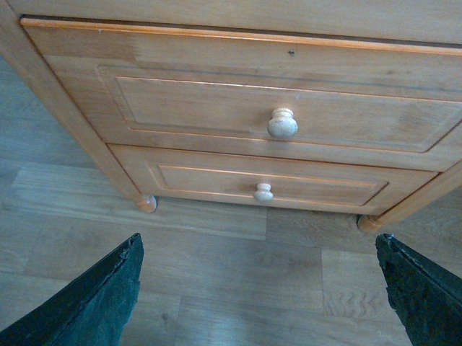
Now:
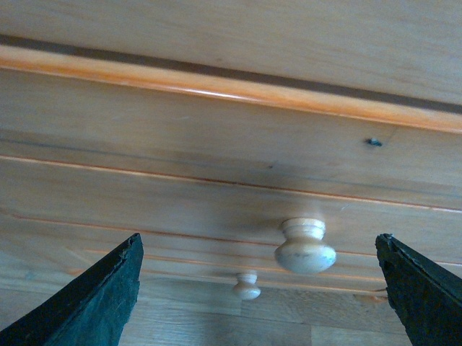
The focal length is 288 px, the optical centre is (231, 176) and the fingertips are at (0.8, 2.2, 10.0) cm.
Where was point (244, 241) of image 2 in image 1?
[255, 137]
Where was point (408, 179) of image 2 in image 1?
[316, 72]
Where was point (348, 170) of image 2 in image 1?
[288, 69]
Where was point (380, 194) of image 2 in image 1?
[310, 85]
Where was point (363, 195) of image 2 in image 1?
[303, 87]
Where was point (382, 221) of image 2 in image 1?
[320, 106]
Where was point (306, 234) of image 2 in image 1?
[281, 114]
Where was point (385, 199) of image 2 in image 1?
[314, 88]
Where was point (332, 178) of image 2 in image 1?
[284, 75]
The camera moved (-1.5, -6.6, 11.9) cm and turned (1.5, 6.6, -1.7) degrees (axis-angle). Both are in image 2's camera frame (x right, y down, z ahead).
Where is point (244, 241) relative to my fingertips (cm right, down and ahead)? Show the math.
Same point in image 1: (255, 137)
Lens distortion: small
Without the rotation = (255, 137) rotated by (-1.5, -6.6, 1.7) degrees = (223, 145)
Disparity in y = 145 − 241 = -96 px
Pixels from centre = 145 − 176 = -31 px
Depth = (focal length × move down − pixels from centre × move ahead) ÷ disparity = (288 × (-6.6) − (-31) × 11.9) ÷ (-96) = (-1900.8 − (-368.9)) ÷ (-96) = -1531.9 ÷ (-96) = 16.0 cm
Right of the camera = (x − centre x) × depth ÷ focal length = (244 − 231) × 16.0 ÷ 288 = 0.7 cm
Down from the camera = (y − centre y) × depth ÷ focal length = (241 − 176) × 16.0 ÷ 288 = 3.6 cm
Offset = (right, down, depth) − fingertips = (0.7, 3.6, 16.0) − (0.8, 2.2, 10.0) = (-0.1, 1.4, 6.0) cm
Between the fingers? no
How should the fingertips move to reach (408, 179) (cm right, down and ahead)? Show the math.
Same point in image 1: (316, 72)
Lens distortion: small
Without the rotation = (316, 72) rotated by (-1.5, -6.6, 1.7) degrees = (283, 85)
Disparity in x = 283 − 408 = -125 px
Pixels from centre = 283 − 231 = 52 px
Depth = (focal length × move right − pixels from centre × move ahead) ÷ disparity = (288 × (-1.5) − 52 × 11.9) ÷ (-125) = (-432 − 618.8) ÷ (-125) = -1050.8 ÷ (-125) = 8.4 cm
Right of the camera = (x − centre x) × depth ÷ focal length = (408 − 231) × 8.4 ÷ 288 = 5.2 cm
Down from the camera = (y − centre y) × depth ÷ focal length = (179 − 176) × 8.4 ÷ 288 = 0.1 cm
Offset = (right, down, depth) − fingertips = (5.2, 0.1, 8.4) − (0.8, 2.2, 10.0) = (4.4, -2.1, -1.6) cm
Between the fingers? no
